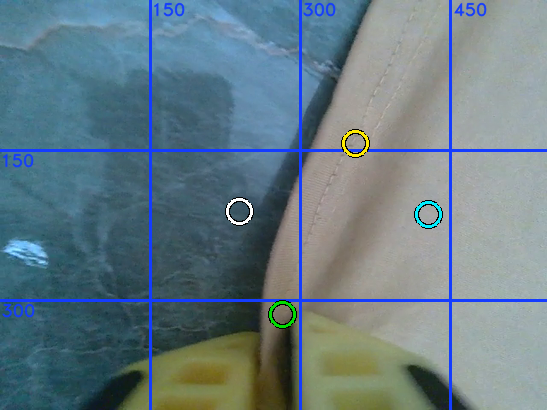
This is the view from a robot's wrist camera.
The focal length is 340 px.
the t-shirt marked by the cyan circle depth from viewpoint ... 9.7 cm
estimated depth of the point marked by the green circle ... 8.4 cm
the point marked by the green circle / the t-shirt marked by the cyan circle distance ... 5.1 cm
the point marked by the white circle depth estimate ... 8.1 cm
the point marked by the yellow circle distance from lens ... 8.4 cm
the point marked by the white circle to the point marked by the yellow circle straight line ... 3.3 cm
